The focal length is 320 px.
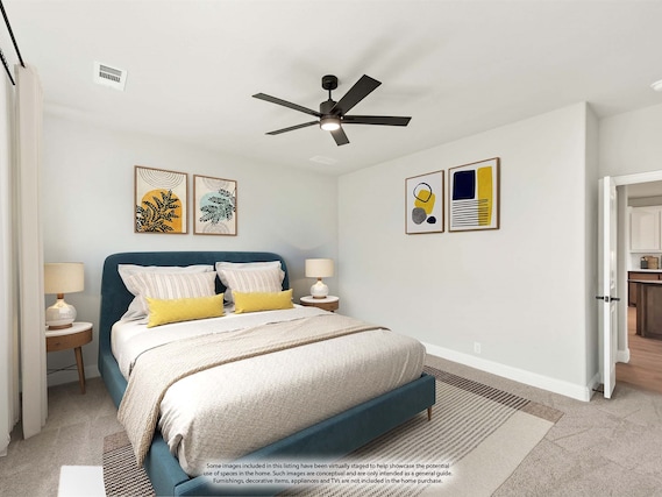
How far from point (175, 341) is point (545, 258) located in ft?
10.5

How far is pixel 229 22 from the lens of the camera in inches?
71.1

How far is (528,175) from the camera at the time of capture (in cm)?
311

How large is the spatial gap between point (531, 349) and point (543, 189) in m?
1.52

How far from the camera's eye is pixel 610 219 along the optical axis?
9.08ft

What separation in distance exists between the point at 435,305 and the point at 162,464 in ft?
10.5

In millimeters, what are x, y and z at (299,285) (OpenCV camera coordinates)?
(-467, 554, 4808)

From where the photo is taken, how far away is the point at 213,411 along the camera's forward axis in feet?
4.74

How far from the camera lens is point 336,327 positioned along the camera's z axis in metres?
2.55

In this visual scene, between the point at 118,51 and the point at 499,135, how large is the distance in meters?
3.32

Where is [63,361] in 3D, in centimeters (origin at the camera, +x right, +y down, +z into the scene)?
(-256, 108, 307)

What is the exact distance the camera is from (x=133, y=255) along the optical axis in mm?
3327

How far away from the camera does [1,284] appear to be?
1962 mm

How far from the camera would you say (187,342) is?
2.15m

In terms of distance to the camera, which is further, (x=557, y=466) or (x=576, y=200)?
(x=576, y=200)

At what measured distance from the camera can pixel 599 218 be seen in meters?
2.90

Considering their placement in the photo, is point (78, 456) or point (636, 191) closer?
point (78, 456)

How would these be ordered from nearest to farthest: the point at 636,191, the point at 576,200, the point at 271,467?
the point at 271,467 → the point at 576,200 → the point at 636,191

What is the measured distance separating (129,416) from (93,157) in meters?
2.65

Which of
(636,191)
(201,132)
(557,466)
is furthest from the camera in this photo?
(636,191)

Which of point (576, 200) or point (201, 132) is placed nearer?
point (576, 200)

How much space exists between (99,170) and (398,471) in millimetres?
3708

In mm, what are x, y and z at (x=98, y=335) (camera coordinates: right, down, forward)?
(-2325, 872, 3217)
